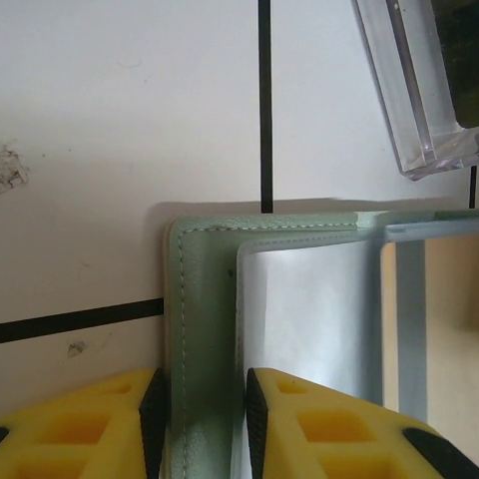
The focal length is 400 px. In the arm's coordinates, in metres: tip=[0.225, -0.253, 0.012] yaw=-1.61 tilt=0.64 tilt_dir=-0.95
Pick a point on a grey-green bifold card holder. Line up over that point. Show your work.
Grey-green bifold card holder: at (205, 331)
Where the gripper would land: (205, 385)
Error right in the image ≈ 0.000 m
Error up in the image ≈ 0.013 m
Image right, in the arm's axes = (cos(yaw), sin(yaw)) = (cos(-1.61), sin(-1.61)) = (-0.039, -0.999)
Image up, in the arm's axes = (-sin(yaw), cos(yaw)) = (0.999, -0.039)
Move = error right × image right + error up × image up = 0.000 × (-0.039, -0.999) + 0.013 × (0.999, -0.039) = (0.013, -0.001) m
New position = tip + move = (0.225, -0.253) + (0.013, -0.001) = (0.238, -0.254) m
Length of the move = √(0.013² + (-0.001)²) = 0.013 m
Lined up already (within 0.02 m)? 0.013 < 0.02, so yes
